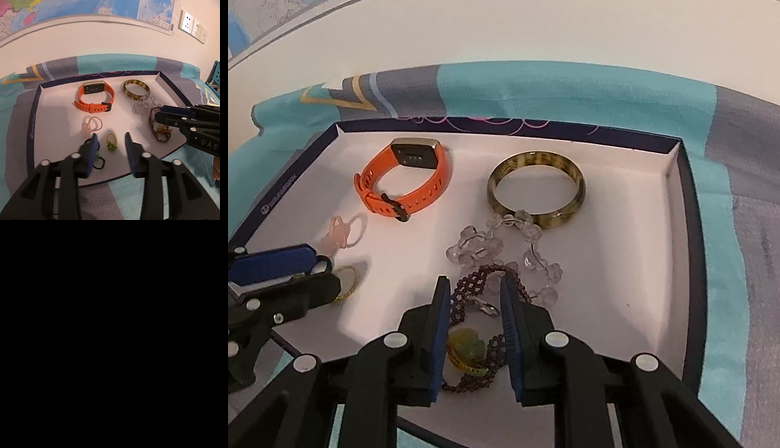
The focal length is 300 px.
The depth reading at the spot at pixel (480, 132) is 20.8 centimeters.
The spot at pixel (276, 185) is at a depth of 19.7 centimeters.
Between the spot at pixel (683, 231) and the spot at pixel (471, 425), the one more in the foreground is the spot at pixel (471, 425).
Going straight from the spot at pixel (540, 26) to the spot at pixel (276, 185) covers 26.4 centimeters.
